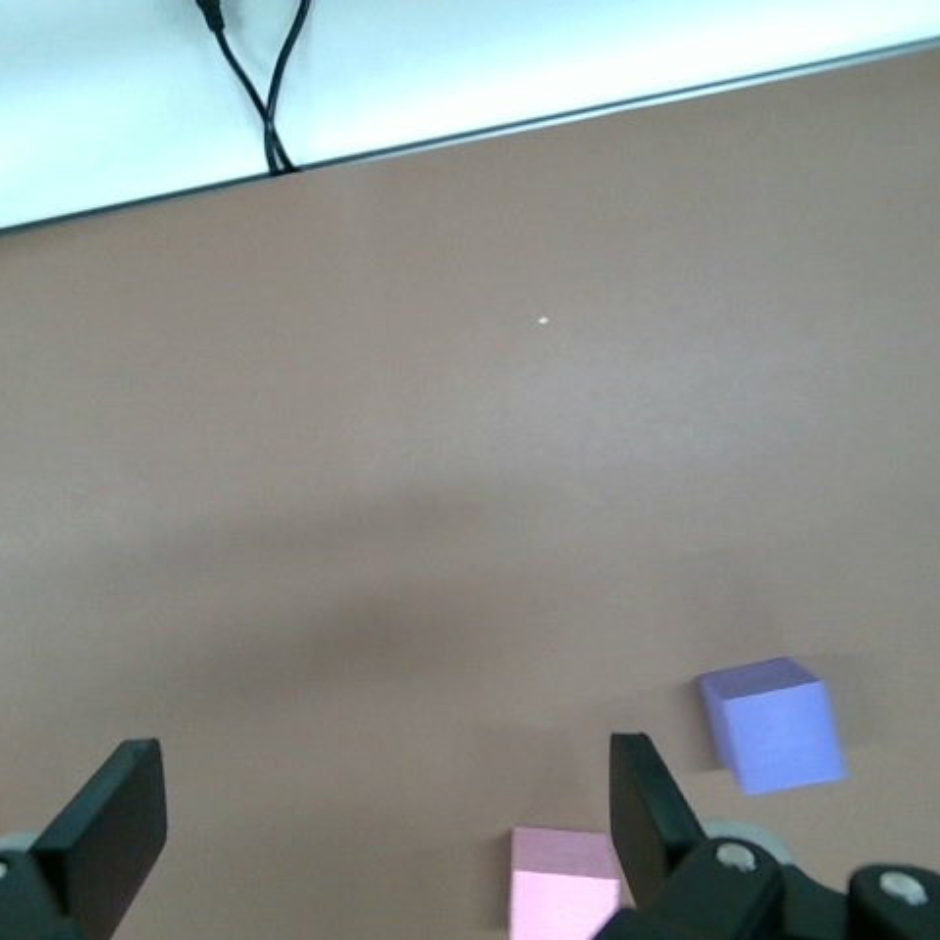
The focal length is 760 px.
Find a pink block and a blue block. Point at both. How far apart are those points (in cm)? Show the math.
Pink block: pixel (564, 876), depth ~ 46.9 cm
Blue block: pixel (770, 709), depth ~ 45.2 cm
Difference across the image ~ 16.3 cm
Depth difference = 46.9 - 45.2 = 1.7 cm
Total distance = sqrt(difference across the image**2 + depth difference**2) = sqrt(16.3**2 + 1.7**2) = 16.4 cm
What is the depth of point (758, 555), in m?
0.510
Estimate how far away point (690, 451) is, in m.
0.513
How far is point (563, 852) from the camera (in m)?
0.493
